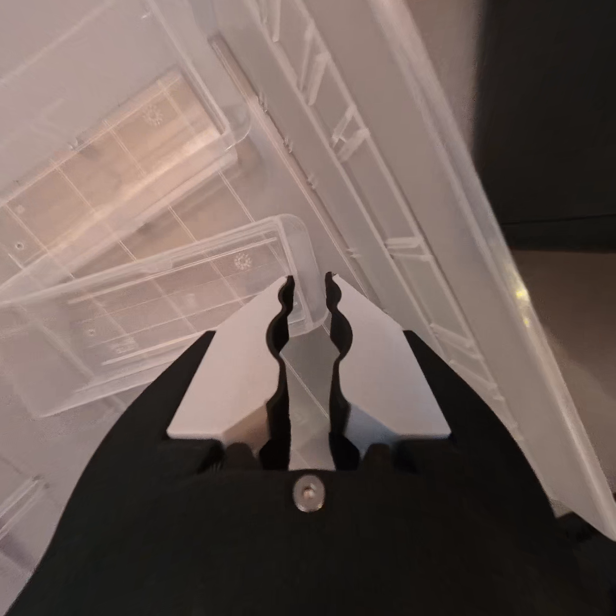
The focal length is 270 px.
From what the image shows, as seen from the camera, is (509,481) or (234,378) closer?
(509,481)

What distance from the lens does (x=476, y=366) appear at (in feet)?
0.356

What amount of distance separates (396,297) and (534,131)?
0.093 m

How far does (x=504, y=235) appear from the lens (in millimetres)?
141

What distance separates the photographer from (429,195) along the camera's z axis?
0.078m

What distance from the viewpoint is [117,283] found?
0.158 meters

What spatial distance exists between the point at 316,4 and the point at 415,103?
43mm

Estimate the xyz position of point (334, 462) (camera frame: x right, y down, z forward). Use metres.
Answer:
(0.020, 0.115, 0.203)

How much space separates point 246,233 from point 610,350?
11.14 inches

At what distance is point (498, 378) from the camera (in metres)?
0.100

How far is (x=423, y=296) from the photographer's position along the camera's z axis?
11.5cm

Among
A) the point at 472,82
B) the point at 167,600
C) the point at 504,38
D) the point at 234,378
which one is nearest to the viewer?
the point at 167,600

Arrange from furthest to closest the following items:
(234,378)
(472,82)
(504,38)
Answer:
(472,82) → (504,38) → (234,378)

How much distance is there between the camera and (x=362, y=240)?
141mm

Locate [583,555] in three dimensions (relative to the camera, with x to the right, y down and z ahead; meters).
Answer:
(0.260, 0.234, 0.255)

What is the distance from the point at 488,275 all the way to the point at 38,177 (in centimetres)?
20.6

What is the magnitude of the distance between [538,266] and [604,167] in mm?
107

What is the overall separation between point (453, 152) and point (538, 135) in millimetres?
91

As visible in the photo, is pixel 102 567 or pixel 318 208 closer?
pixel 102 567

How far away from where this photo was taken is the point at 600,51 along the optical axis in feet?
0.300

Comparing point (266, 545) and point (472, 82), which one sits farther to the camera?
point (472, 82)

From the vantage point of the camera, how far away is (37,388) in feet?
0.549

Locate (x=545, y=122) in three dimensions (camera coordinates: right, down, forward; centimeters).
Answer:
(10.1, -7.9, 11.3)
